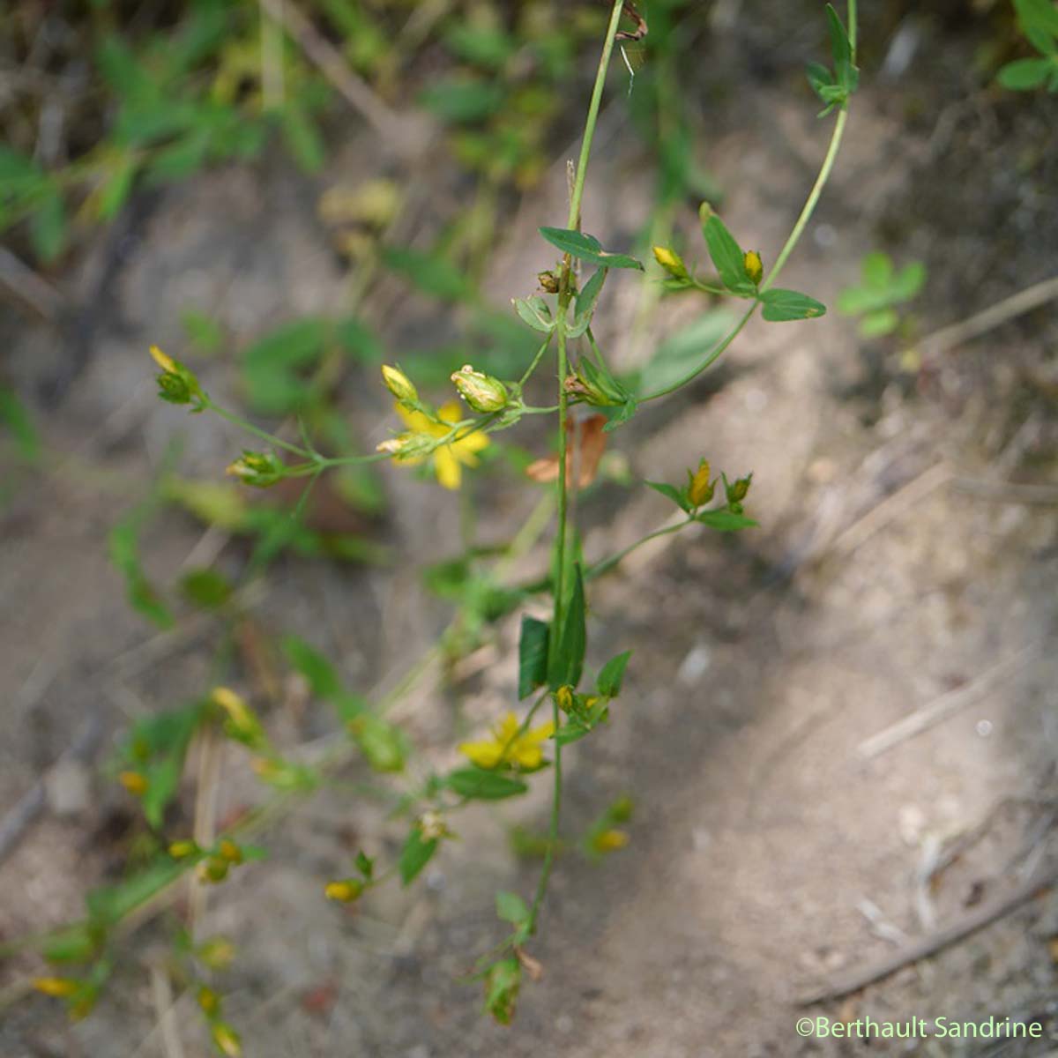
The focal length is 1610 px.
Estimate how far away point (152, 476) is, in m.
0.447
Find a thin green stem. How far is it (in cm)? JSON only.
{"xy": [551, 829], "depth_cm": 28.8}
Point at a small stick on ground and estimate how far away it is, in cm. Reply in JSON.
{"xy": [942, 704], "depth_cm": 32.5}
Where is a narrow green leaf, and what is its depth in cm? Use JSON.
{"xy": [569, 640], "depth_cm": 27.8}
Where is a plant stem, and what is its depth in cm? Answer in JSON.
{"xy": [257, 430], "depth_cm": 28.4}
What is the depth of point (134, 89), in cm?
44.0
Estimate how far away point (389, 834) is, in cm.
36.8
